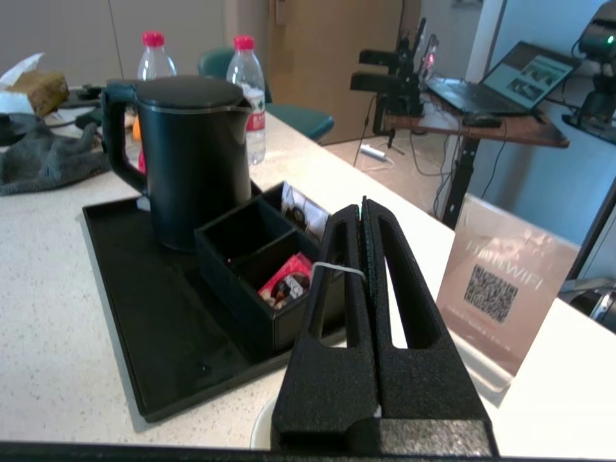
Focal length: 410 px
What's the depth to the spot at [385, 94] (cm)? 117.2
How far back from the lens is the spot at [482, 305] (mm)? 379
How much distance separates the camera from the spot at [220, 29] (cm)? 208.0
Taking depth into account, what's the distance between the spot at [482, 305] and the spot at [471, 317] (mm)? 21
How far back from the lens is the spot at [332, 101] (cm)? 268.0
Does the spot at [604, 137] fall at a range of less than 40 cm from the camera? Nope.
